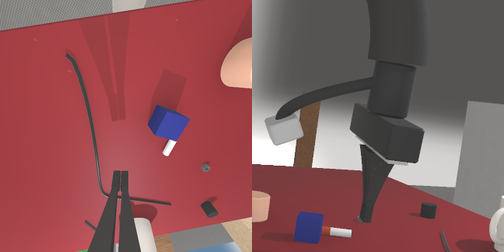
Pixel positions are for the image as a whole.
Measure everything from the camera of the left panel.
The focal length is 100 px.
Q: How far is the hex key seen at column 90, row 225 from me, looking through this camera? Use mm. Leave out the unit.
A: 257
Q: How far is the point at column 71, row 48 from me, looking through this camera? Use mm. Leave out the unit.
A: 106
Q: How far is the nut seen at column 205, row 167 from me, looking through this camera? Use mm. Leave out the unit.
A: 196
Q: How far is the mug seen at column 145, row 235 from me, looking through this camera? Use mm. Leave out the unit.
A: 241
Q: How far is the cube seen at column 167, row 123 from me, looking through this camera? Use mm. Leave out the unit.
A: 118
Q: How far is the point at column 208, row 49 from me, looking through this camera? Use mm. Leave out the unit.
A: 118
